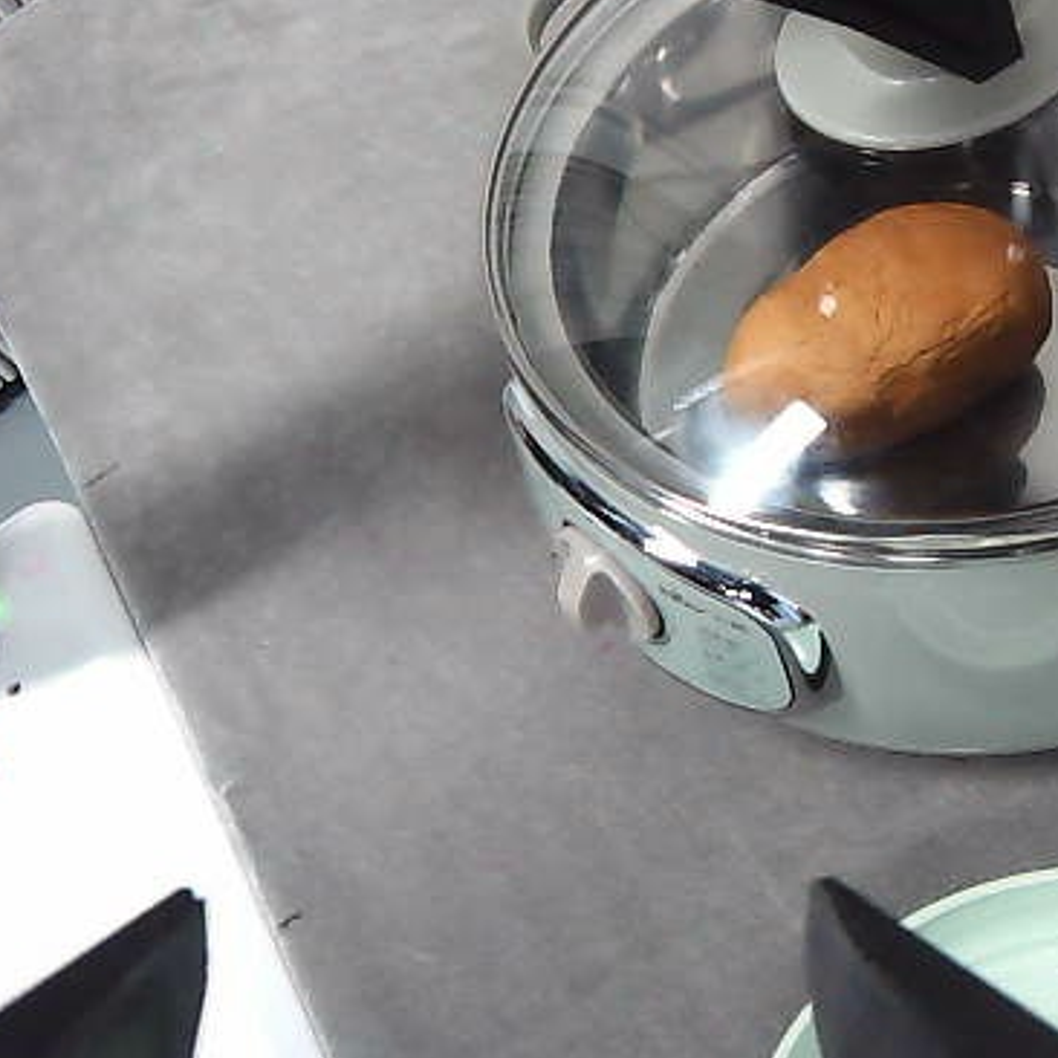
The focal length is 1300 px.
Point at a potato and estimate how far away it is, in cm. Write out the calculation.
Pixel: (891, 322)
Opposite edges: (757, 417), (1028, 241)
Span in the image = sqrt((1028 - 757)**2 + (417 - 241)**2) = 323 px
True span ~ 8.4 cm
Distance = focal length * true span / span in the image = 1300 * 8.4 / 323 = 33.8 cm
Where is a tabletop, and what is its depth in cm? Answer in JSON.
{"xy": [304, 507], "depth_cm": 50.9}
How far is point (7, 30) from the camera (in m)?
0.710
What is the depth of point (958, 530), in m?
0.280
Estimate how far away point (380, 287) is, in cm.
54.8
